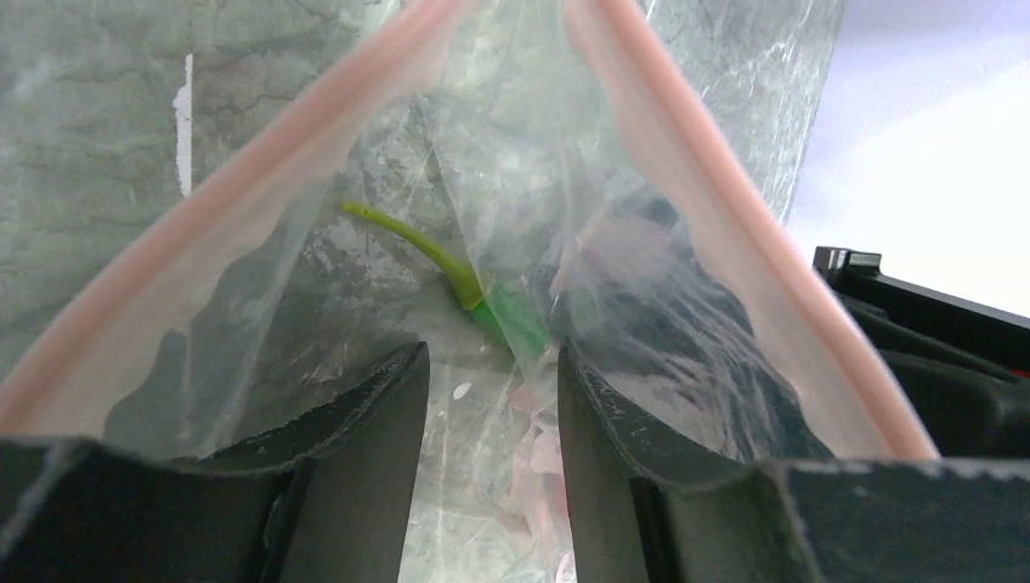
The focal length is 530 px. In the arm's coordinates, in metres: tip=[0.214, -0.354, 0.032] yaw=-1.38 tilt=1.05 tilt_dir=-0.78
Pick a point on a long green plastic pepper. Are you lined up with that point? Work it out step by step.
Long green plastic pepper: at (494, 309)
Spot straight below the gripper: (441, 338)
Error right in the picture ≈ 0.024 m
Error up in the picture ≈ 0.003 m
Picture right, in the arm's axes = (cos(yaw), sin(yaw)) = (cos(-1.38), sin(-1.38)) = (0.190, -0.982)
Picture up, in the arm's axes = (-sin(yaw), cos(yaw)) = (0.982, 0.190)
Move = error right * picture right + error up * picture up = 0.024 * (0.190, -0.982) + 0.003 * (0.982, 0.190) = (0.008, -0.023) m
Goal = tip + move = (0.214, -0.354) + (0.008, -0.023) = (0.222, -0.377) m
Length of the move = sqrt(0.008^2 + (-0.023)^2) = 0.024 m
Lined up (within 0.02 m)? 0.024 >= 0.02, so no
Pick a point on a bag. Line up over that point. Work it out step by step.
Bag: at (524, 140)
Spot straight below the gripper: (441, 338)
Error right in the picture ≈ 0.038 m
Error up in the picture ≈ 0.056 m
Picture right, in the arm's axes = (cos(yaw), sin(yaw)) = (cos(-1.38), sin(-1.38)) = (0.190, -0.982)
Picture up, in the arm's axes = (-sin(yaw), cos(yaw)) = (0.982, 0.190)
Move = error right * picture right + error up * picture up = 0.038 * (0.190, -0.982) + 0.056 * (0.982, 0.190) = (0.062, -0.027) m
Goal = tip + move = (0.214, -0.354) + (0.062, -0.027) = (0.276, -0.381) m
Length of the move = sqrt(0.062^2 + (-0.027)^2) = 0.068 m
Lined up before the move (within 0.02 m)? 0.068 >= 0.02, so no
